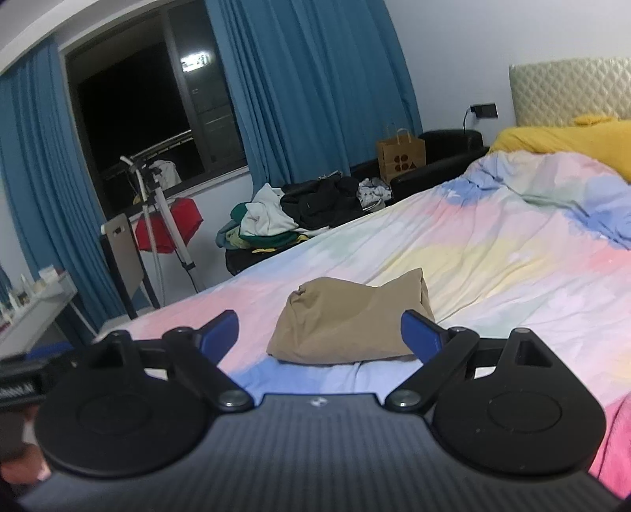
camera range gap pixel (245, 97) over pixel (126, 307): 0.5m.
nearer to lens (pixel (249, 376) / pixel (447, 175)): Pixel (249, 376).
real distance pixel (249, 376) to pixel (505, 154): 1.1m.
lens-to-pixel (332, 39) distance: 1.7m.
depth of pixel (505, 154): 0.9m.
